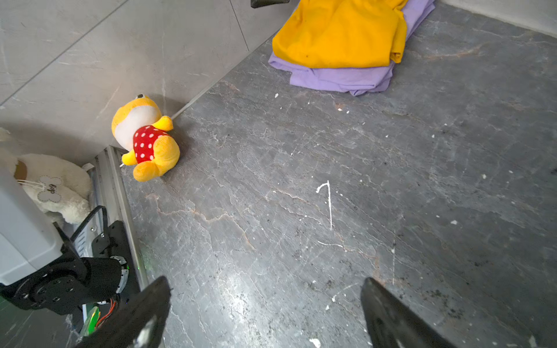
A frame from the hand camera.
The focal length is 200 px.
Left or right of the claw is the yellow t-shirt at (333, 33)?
Right
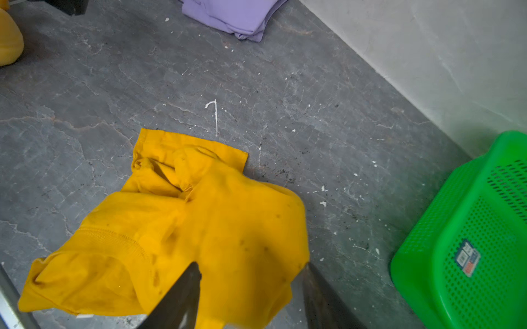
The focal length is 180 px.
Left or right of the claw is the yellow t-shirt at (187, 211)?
Left
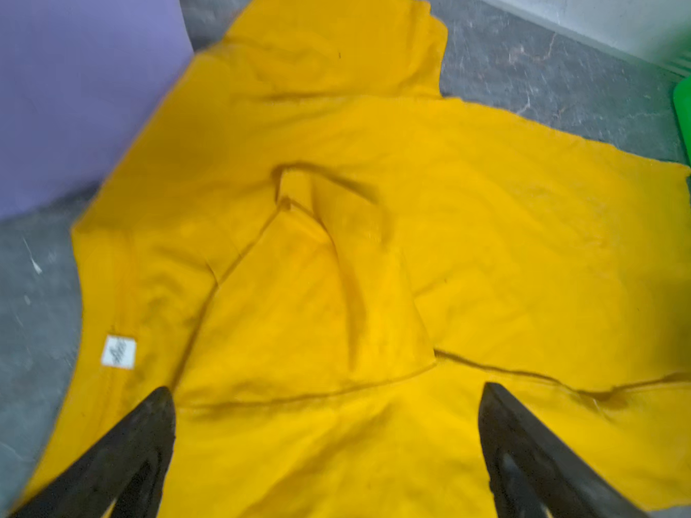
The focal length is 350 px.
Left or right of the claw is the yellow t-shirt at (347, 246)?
Right
